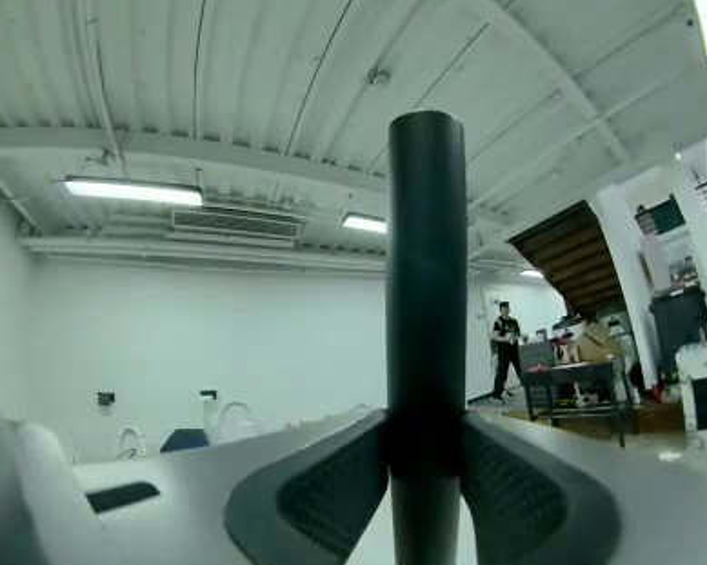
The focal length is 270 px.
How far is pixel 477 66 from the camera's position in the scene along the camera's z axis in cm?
134.7

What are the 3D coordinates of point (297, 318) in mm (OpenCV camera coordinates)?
(-699, 444, 3446)

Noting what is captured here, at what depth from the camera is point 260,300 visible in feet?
11.03

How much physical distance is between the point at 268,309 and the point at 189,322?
892 mm

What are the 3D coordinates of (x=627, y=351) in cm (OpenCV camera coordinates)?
(301.5, 81.9, 203.9)

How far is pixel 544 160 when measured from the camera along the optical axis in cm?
213.2

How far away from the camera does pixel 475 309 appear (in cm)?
463.9

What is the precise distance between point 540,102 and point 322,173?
183.3cm

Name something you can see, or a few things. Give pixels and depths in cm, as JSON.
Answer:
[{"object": "plain white wall", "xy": [202, 351], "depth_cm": 295.4}]

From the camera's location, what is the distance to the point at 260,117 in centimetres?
179.8

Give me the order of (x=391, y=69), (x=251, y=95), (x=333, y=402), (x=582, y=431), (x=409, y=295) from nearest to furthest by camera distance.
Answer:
(x=409, y=295)
(x=391, y=69)
(x=251, y=95)
(x=582, y=431)
(x=333, y=402)

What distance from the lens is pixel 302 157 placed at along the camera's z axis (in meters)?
2.20

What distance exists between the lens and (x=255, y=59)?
4.511 feet

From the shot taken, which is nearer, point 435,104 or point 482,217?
point 435,104

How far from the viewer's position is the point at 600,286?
317.7 centimetres

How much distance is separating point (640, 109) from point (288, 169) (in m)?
3.08

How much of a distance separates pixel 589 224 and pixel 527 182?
1.25 metres

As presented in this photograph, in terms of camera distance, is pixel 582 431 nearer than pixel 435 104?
No
